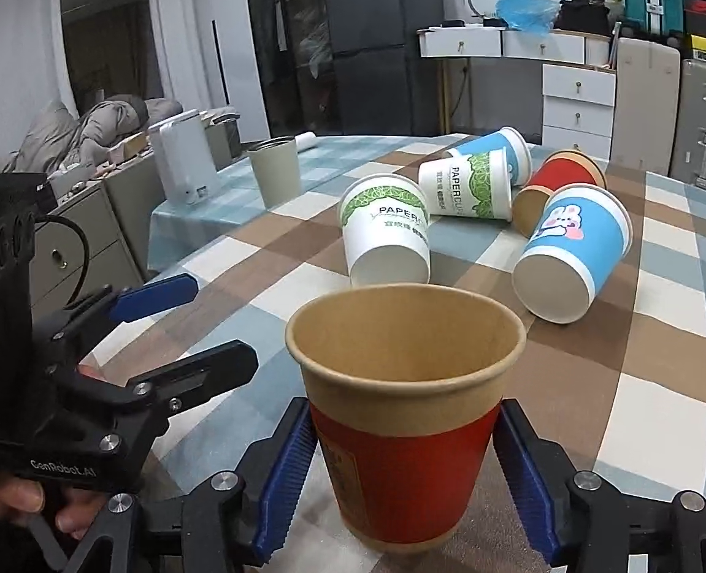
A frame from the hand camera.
what depth is point [186, 77] at
Report lengths in meters. Digits only. -> 3.074
Can you tell me which is farther away, point [140, 257] or point [641, 197]? -> point [140, 257]
point [495, 29] vs point [508, 206], which is further away -> point [495, 29]
